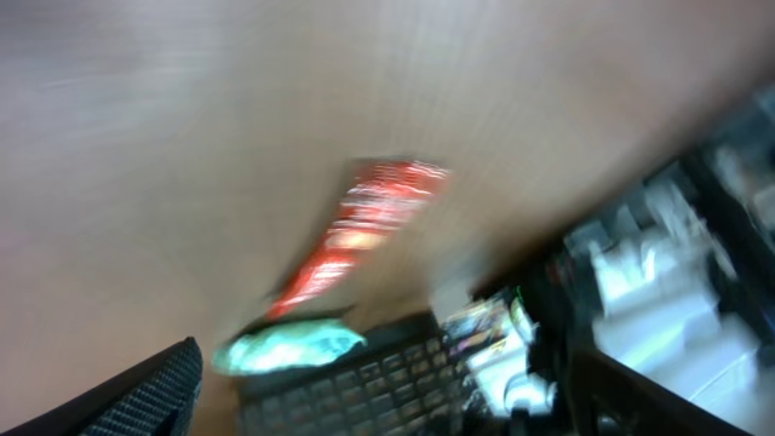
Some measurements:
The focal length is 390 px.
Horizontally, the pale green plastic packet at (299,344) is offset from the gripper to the left.
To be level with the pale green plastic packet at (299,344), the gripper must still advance 18.1 centimetres.
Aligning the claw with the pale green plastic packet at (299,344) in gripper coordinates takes 7.1 centimetres left and 16.2 centimetres down.
